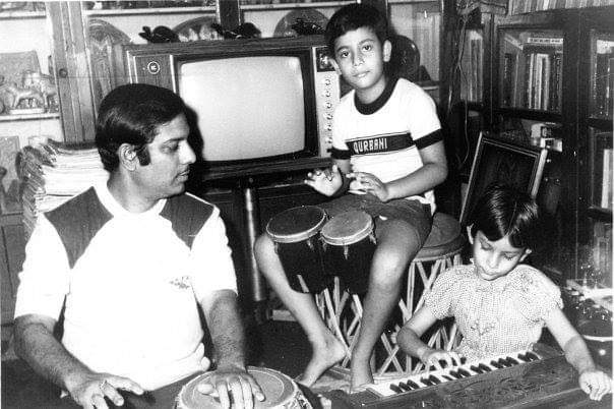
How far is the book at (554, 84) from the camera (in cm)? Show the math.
Edges: (554, 48), (552, 112)
Actual span ≈ 30.9 cm
Span in pixels = √((554 − 552)² + (112 − 48)²) = 64 px
Focal length ≈ 650 px
Depth = focal length × actual span / span in pixels = 650 × 30.9 / 64 = 313.8 cm
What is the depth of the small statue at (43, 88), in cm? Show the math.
Edges: (24, 73), (58, 109)
Actual span ≈ 27.5 cm
Span in pixels = √((58 − 24)² + (109 − 73)²) = 50 px
Depth = focal length × actual span / span in pixels = 650 × 27.5 / 50 = 357.5 cm
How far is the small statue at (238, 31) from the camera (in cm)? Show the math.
Edges: (214, 31), (259, 30)
Actual span ≈ 22.2 cm
Span in pixels = √((259 − 214)² + (31 − 30)²) = 45 px
Depth = focal length × actual span / span in pixels = 650 × 22.2 / 45 = 320.7 cm
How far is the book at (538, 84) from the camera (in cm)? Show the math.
Edges: (542, 53), (540, 109)
Actual span ≈ 27.8 cm
Span in pixels = √((542 − 540)² + (109 − 53)²) = 56 px
Depth = focal length × actual span / span in pixels = 650 × 27.8 / 56 = 322.7 cm
